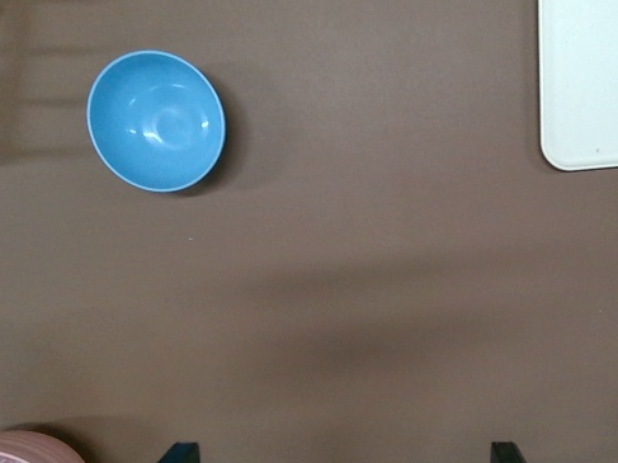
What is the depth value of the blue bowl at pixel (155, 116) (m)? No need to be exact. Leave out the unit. 0.51
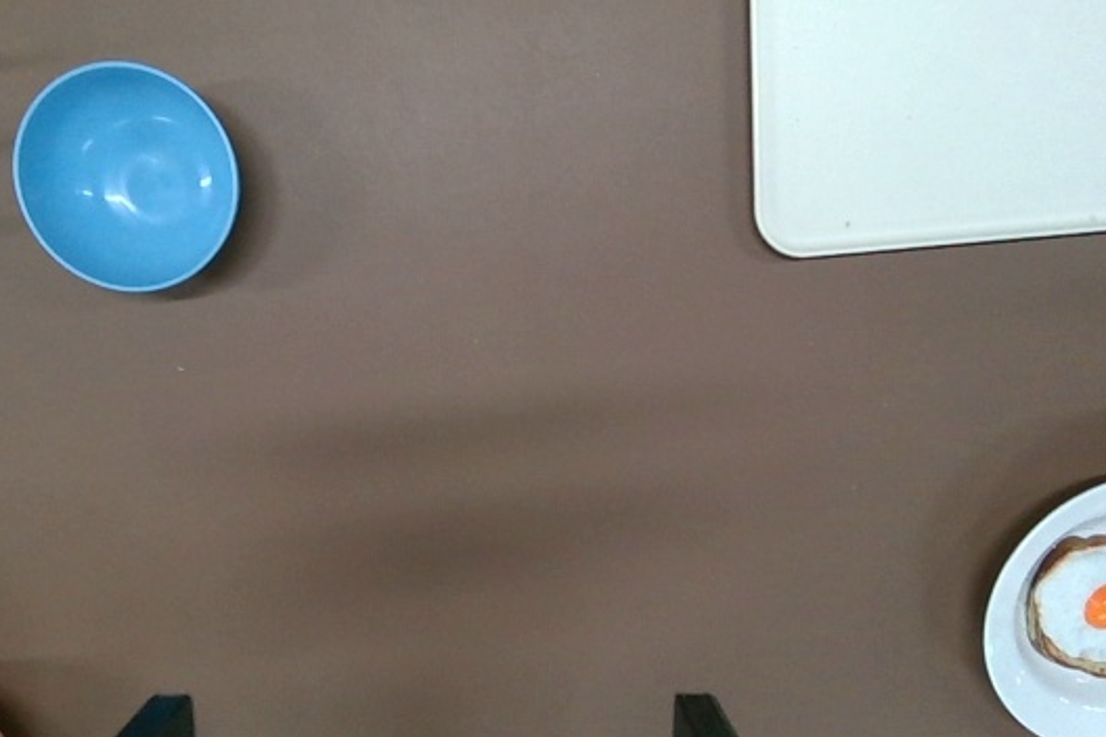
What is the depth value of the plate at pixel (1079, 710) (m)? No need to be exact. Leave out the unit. 0.61
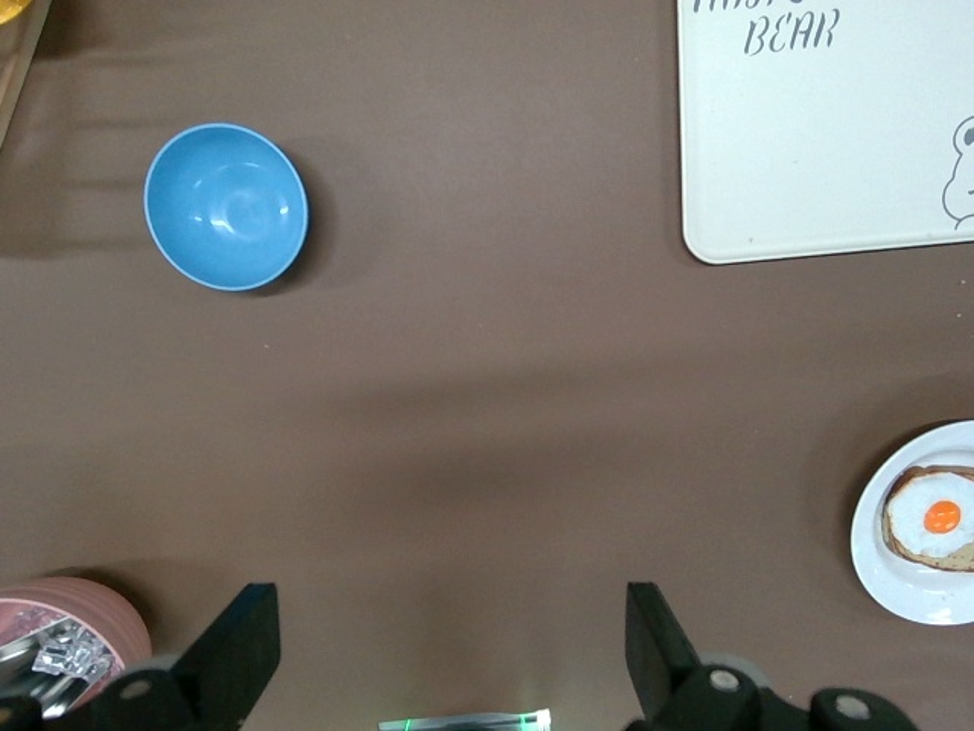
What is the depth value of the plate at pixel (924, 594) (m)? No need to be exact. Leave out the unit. 0.61
